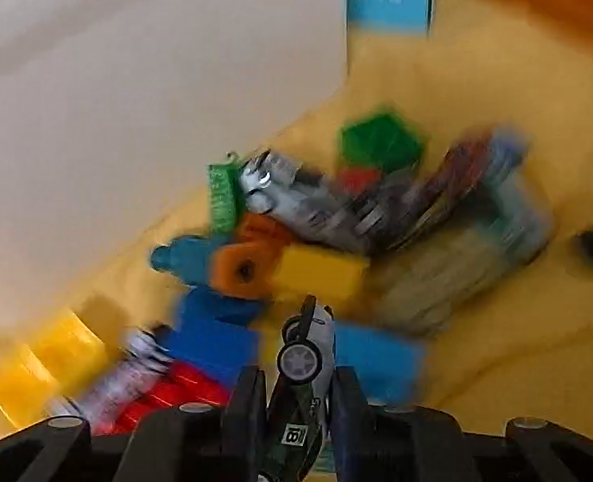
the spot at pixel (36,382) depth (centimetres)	21.7
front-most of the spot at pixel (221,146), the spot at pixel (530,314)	spot at pixel (530,314)
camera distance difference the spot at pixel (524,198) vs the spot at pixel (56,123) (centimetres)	3.4
